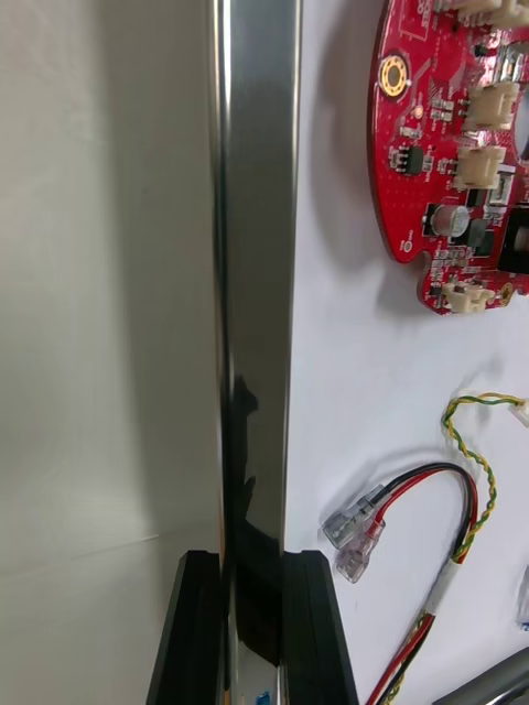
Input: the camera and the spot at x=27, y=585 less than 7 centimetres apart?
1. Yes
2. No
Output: 2
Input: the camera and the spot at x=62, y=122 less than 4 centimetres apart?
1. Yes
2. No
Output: 2
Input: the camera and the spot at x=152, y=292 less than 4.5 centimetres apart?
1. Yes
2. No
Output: 2
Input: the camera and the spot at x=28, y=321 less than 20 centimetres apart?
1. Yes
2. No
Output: 1
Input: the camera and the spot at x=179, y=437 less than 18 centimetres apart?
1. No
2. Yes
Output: 2
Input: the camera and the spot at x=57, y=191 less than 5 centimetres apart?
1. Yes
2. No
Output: 2
